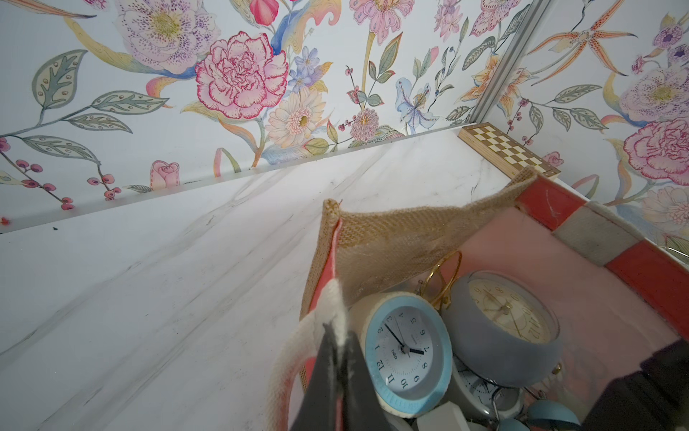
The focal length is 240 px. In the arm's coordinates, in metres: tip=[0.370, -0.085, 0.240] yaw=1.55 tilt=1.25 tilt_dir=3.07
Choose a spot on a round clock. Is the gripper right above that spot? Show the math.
Round clock: at (395, 322)
Going straight down, the gripper lands at: (341, 346)
Error right in the image ≈ 0.055 m
Error up in the image ≈ 0.043 m
Image right, in the arm's axes = (cos(yaw), sin(yaw)) = (cos(1.55), sin(1.55)) = (0.021, 1.000)
Image up, in the arm's axes = (-sin(yaw), cos(yaw)) = (-1.000, 0.021)
Move = error right × image right + error up × image up = 0.055 × (0.021, 1.000) + 0.043 × (-1.000, 0.021) = (-0.042, 0.056) m
New position = tip + move = (0.370, -0.085) + (-0.042, 0.056) = (0.328, -0.029) m
Length of the move = √((-0.042)² + 0.056²) = 0.070 m
Lined up (within 0.02 m)? 0.070 ≥ 0.02, so no
